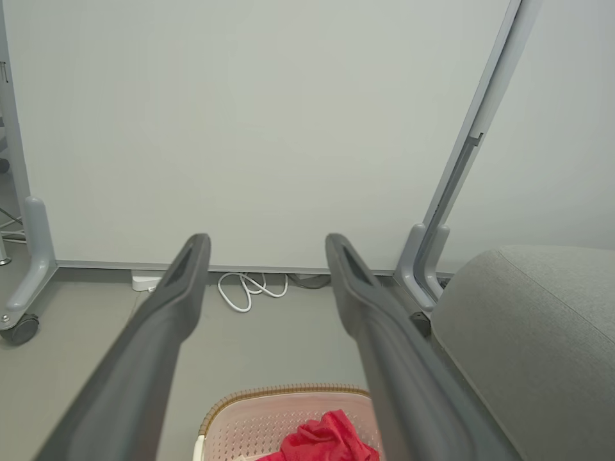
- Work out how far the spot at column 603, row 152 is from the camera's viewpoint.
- The range from the camera to the spot at column 603, row 152 is 0.916 m.
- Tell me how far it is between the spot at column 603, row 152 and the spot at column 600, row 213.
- The spot at column 600, row 213 lies at a distance from the spot at column 603, row 152 of about 0.234 m.
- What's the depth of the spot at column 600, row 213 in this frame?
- The distance from the camera to the spot at column 600, row 213 comes out to 1.045 m.
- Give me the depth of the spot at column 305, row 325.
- The spot at column 305, row 325 appears at a camera distance of 0.804 m.
